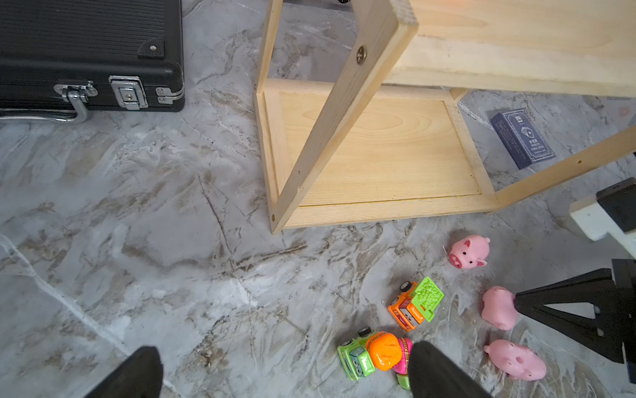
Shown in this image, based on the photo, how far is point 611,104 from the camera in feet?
2.09

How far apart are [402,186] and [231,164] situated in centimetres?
20.6

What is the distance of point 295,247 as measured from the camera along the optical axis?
11.69 inches

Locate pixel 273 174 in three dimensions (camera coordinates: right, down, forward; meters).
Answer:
(-0.050, -0.025, 0.296)

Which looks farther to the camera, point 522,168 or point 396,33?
point 522,168

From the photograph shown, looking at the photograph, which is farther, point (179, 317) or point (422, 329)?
point (422, 329)

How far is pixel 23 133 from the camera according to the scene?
0.24 m

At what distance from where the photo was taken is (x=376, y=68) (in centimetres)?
11.1

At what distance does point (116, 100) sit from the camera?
261 millimetres

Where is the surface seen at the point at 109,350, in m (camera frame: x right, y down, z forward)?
(-0.173, 0.117, 0.209)

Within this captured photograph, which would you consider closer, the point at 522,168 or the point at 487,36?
the point at 487,36

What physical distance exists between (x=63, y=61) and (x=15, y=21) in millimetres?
58

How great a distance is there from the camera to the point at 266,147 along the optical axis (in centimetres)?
30.5

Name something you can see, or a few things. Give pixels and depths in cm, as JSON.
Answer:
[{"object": "blue box", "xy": [522, 137], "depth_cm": 46.7}, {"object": "shelves", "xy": [338, 114], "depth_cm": 13.9}]

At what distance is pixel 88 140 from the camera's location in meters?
0.26

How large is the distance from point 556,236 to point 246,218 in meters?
0.44

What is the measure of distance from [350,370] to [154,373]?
0.701 ft

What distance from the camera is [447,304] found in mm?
336
